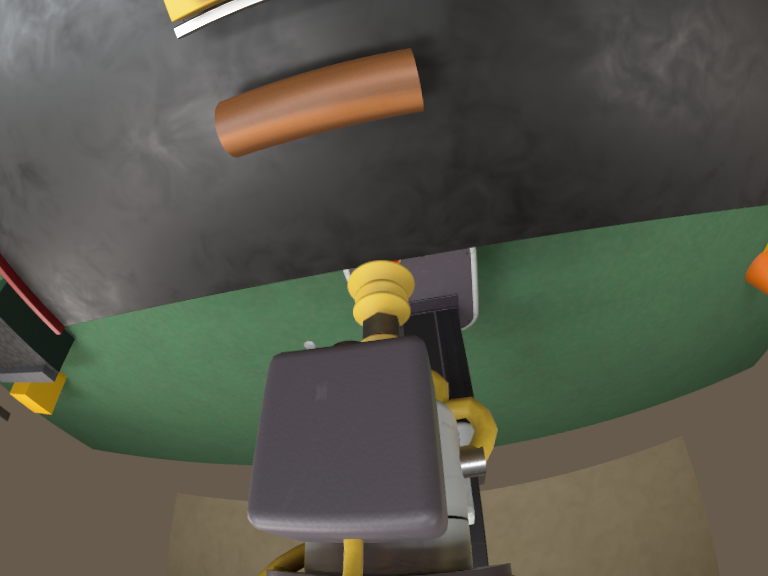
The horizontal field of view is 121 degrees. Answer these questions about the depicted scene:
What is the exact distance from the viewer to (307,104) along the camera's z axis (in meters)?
0.254

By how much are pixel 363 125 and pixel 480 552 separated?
1.055 metres

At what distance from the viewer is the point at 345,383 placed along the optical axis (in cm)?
6.2

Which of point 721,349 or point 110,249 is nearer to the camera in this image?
point 110,249

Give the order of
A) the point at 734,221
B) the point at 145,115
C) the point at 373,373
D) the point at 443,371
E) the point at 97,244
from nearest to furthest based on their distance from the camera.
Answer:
the point at 373,373
the point at 145,115
the point at 97,244
the point at 443,371
the point at 734,221

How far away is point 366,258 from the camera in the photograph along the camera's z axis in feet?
1.454

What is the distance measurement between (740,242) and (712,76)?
2260 mm

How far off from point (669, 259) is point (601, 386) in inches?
57.31

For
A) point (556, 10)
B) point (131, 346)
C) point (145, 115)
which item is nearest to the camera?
point (556, 10)

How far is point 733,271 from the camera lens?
66.39 inches

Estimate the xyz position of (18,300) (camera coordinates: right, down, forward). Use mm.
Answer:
(-2386, 82, 1517)

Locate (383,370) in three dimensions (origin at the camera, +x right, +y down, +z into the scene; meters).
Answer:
(0.000, 0.014, 0.062)

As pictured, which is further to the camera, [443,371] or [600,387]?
[600,387]

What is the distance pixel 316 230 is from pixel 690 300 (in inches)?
103.81

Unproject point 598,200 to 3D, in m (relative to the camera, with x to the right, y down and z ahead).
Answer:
(0.261, -0.107, 0.382)

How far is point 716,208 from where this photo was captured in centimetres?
37.7

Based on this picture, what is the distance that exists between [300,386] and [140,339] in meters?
2.514

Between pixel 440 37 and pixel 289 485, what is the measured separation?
1.087 ft

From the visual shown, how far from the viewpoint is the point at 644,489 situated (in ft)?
14.157

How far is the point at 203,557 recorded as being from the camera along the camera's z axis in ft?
16.235

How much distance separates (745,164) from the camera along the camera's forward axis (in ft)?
1.042

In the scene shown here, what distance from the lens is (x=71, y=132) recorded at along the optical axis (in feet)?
0.929

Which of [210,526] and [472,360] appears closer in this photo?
[472,360]
